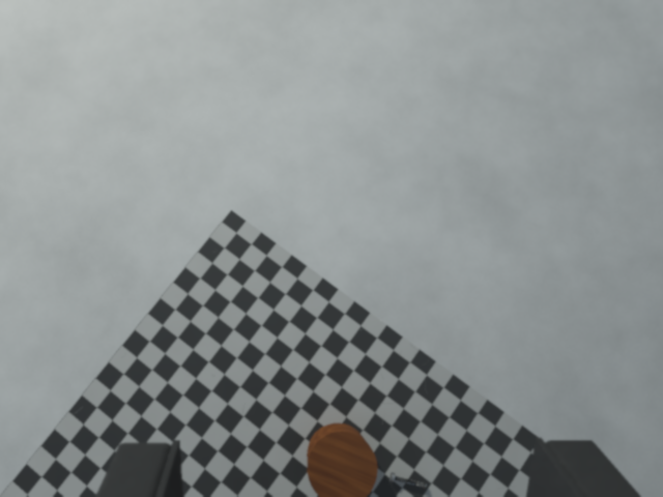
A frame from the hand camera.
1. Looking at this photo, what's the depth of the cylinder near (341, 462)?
30.4cm
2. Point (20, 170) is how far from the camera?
37.4cm
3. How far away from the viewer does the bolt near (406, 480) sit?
34.0cm
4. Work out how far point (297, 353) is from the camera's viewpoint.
35.7cm
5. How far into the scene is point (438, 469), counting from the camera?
34.7cm
